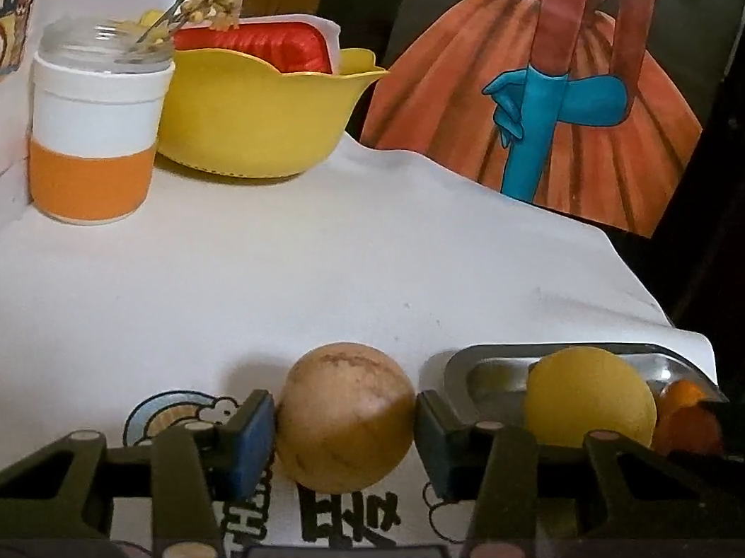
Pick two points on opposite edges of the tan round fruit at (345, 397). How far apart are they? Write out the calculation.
Physical span ≈ 4.3 cm
Opposite edges: (345, 342), (345, 493)
Span in the image = 493 − 342 = 151 px
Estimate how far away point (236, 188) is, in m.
0.37
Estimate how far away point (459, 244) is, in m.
0.39
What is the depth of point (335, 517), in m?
0.17
